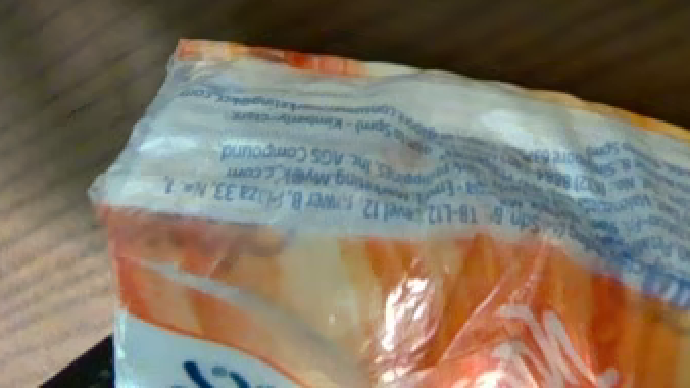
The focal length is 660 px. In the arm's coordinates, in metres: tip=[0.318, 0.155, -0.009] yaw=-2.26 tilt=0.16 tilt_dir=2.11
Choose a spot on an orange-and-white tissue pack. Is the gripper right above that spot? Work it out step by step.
Orange-and-white tissue pack: pixel (464, 274)
Spot straight below the gripper: (430, 308)
Offset right in the image: about 0.004 m
Offset up in the image: about 0.036 m
Image right, in the arm's axes = (cos(yaw), sin(yaw)) = (cos(-2.26), sin(-2.26)) = (-0.636, -0.772)
Image up, in the arm's axes = (-sin(yaw), cos(yaw)) = (0.772, -0.636)
Move = offset right * image right + offset up * image up = 0.004 * (-0.636, -0.772) + 0.036 * (0.772, -0.636) = (0.025, -0.026) m
Target = tip + move = (0.318, 0.155) + (0.025, -0.026) = (0.343, 0.129) m
Length of the move = sqrt(0.025^2 + (-0.026)^2) = 0.036 m
Lined up (within 0.02 m)? 0.036 >= 0.02, so no
